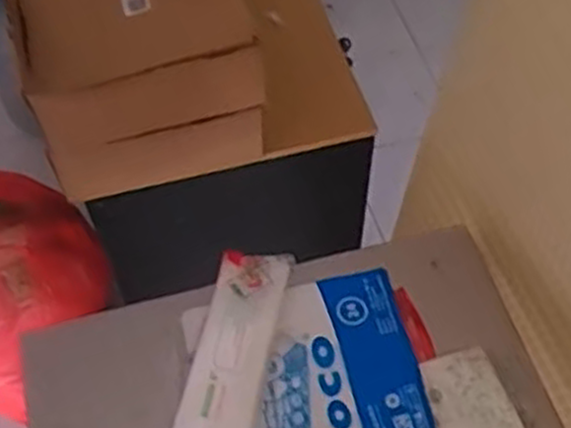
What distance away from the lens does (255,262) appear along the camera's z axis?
802 millimetres

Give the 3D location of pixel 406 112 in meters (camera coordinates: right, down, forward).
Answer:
(0.328, -0.274, 2.139)

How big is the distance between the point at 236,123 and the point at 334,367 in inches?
12.89

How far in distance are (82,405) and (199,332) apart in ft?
0.438

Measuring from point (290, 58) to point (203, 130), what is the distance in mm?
169

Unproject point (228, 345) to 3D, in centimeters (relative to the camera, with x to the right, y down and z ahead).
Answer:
(-5.6, 12.8, 75.9)

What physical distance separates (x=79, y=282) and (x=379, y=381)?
72.8 centimetres

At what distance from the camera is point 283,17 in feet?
3.771

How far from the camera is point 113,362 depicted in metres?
0.771

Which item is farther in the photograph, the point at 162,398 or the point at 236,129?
the point at 236,129

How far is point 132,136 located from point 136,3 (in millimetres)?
159

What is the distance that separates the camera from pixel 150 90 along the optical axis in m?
0.854

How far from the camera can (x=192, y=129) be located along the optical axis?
91.8 centimetres

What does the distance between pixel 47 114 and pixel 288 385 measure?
377 millimetres

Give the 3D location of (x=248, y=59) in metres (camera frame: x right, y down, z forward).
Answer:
(-0.042, -0.169, 0.860)

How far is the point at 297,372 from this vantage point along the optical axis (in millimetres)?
757

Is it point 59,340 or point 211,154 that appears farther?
point 211,154

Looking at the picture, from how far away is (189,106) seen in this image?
89.1cm

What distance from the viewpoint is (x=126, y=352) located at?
775mm

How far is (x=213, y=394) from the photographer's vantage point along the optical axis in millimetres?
738

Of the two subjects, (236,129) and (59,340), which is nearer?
(59,340)
